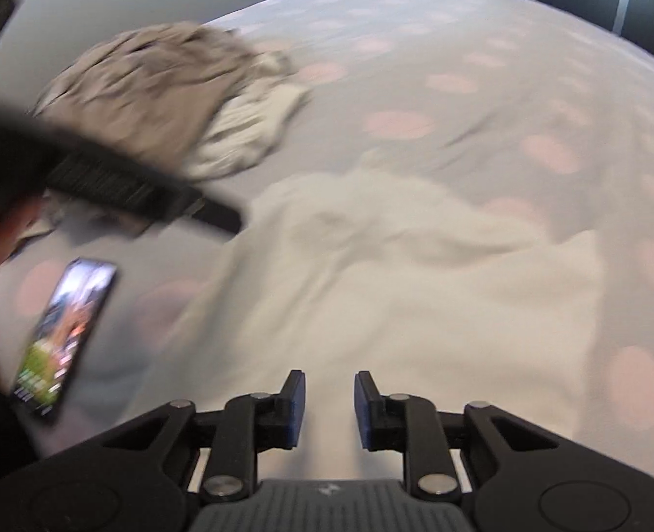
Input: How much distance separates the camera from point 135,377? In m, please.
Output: 0.245
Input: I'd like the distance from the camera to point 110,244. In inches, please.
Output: 13.0
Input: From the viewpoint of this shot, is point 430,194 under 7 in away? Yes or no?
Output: No
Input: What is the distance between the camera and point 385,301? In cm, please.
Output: 23.6
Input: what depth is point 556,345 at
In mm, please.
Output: 206
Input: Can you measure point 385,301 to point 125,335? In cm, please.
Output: 21.1
